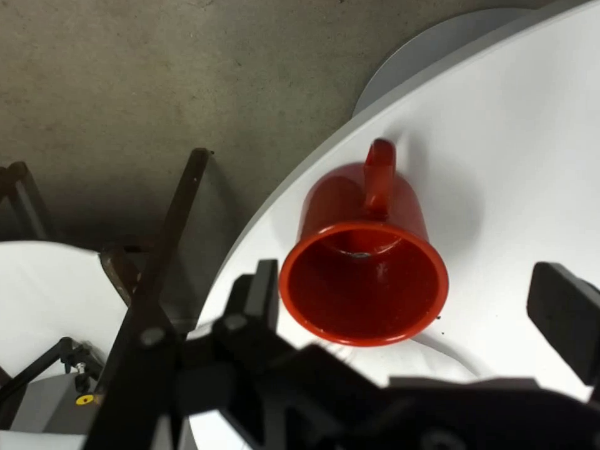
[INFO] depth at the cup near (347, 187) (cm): 27.9
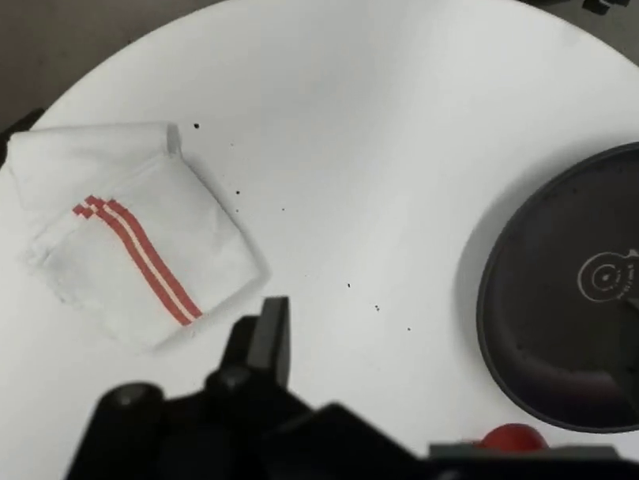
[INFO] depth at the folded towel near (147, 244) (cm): 55.7
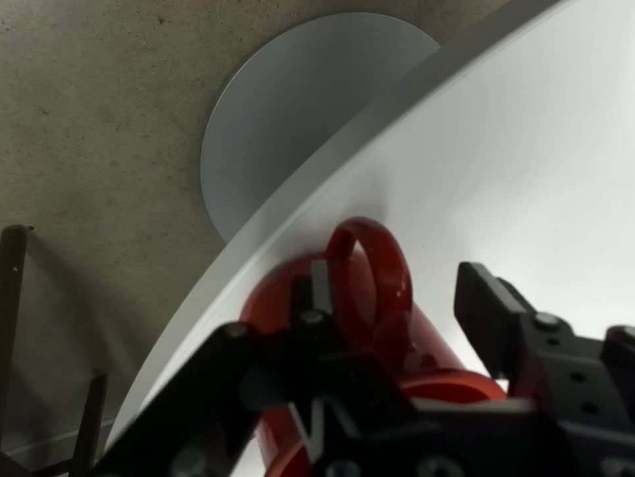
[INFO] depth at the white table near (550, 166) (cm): 22.6
